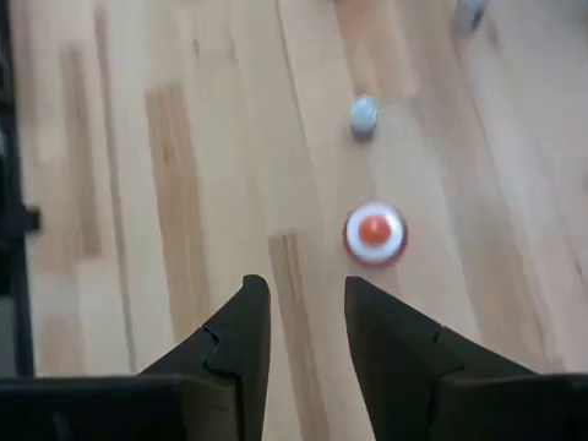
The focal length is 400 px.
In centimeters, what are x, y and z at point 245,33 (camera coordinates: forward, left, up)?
(33.3, 4.1, 15.8)

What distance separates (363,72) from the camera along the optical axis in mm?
308

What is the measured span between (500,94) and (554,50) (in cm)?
4.5

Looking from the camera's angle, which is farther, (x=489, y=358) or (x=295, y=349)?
(x=295, y=349)

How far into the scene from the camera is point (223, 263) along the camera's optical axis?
0.311 m

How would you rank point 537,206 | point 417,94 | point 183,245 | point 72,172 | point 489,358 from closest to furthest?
point 489,358 → point 537,206 → point 417,94 → point 183,245 → point 72,172

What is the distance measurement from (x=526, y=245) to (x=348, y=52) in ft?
0.620

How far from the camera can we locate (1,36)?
382mm

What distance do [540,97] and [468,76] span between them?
49 mm

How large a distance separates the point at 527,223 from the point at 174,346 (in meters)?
0.271

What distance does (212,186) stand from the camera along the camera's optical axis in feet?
1.054

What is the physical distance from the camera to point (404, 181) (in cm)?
29.1

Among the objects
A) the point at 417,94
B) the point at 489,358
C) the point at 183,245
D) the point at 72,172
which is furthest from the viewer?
the point at 72,172

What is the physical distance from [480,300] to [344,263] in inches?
3.63

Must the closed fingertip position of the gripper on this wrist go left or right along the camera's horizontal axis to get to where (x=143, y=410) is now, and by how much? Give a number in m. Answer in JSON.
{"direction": "left", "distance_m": 0.017}

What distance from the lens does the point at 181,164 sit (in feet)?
1.082

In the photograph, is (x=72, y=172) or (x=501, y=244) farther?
(x=72, y=172)

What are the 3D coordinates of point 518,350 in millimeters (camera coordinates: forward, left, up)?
(262, -144, -84)

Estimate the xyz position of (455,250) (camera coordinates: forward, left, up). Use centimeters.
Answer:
(27.8, -10.9, -2.1)

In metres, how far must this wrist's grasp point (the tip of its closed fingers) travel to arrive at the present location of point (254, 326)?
0.036

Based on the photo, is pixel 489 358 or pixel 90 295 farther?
pixel 90 295

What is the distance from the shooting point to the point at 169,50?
0.348 metres

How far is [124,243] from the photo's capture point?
0.332m

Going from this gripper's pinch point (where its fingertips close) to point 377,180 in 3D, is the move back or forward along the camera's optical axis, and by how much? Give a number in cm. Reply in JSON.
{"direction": "forward", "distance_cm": 18.5}

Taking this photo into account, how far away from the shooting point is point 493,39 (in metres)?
0.291

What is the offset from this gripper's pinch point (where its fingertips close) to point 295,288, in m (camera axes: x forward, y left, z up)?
(0.187, 0.003, -0.031)

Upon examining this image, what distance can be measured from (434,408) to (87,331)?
34.1cm
